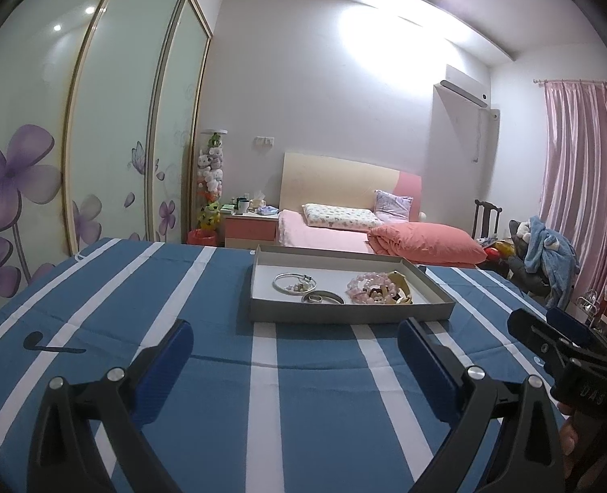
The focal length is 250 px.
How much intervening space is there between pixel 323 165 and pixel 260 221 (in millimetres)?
810

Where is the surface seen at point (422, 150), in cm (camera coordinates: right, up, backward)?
(131.9, 106.7, -236.9)

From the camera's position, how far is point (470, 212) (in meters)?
2.677

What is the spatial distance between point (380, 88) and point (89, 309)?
2778mm

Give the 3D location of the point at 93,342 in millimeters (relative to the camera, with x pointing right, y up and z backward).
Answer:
(-247, -111, -197)

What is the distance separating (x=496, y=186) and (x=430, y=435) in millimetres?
3336

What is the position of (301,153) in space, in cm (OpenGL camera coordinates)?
(-1.4, 88.7, -225.4)

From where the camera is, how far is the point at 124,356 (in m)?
0.198

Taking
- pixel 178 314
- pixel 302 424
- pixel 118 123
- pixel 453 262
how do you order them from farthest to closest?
pixel 453 262 > pixel 118 123 > pixel 178 314 > pixel 302 424

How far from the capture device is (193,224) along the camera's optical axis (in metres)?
2.264

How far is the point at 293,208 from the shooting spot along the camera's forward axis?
7.636 feet

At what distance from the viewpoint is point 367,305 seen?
0.319 meters

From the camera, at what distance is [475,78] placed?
206.0 cm

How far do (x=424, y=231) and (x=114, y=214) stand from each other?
1.757 metres

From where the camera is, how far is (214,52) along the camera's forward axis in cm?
178.4

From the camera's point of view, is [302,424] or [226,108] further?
[226,108]

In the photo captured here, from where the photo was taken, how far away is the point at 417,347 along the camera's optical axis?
3.51 inches

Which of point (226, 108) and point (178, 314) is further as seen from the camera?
point (226, 108)

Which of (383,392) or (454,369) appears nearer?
(454,369)

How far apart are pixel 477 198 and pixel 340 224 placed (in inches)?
84.92

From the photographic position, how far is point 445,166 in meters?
2.459

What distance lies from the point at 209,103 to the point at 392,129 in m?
1.838

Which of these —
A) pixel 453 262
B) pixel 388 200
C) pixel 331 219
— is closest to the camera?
pixel 453 262
